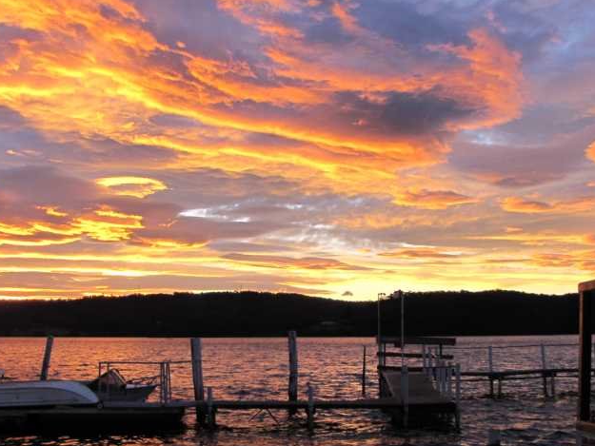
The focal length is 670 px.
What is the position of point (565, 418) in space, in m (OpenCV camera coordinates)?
(10.71, 7.86, 26.66)

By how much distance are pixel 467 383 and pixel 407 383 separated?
2344 cm

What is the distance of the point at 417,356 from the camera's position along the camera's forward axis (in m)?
31.3

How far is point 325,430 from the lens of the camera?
77.8ft

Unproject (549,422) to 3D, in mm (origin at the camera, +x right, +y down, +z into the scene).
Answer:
(9591, 7638, 25373)

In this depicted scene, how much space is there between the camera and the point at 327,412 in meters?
28.5

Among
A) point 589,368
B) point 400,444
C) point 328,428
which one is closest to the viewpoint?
point 589,368

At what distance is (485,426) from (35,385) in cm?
1653

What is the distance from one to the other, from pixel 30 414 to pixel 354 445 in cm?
1154

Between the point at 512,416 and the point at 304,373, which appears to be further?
the point at 304,373

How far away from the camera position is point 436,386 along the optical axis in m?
29.3

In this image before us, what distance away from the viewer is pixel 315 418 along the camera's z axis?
2638 centimetres

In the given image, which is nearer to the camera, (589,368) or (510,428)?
(589,368)

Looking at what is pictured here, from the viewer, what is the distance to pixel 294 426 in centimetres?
2462

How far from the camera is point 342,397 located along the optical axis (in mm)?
35220

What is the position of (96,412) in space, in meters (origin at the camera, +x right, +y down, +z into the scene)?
(-7.07, 6.69, 23.06)

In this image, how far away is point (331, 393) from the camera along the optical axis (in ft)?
125

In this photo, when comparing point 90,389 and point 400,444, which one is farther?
point 90,389

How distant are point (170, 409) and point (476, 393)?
2104cm

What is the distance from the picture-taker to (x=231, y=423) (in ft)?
83.4

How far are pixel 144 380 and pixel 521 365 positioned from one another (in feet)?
157

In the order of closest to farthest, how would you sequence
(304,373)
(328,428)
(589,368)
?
(589,368)
(328,428)
(304,373)

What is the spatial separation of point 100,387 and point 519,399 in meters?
20.6
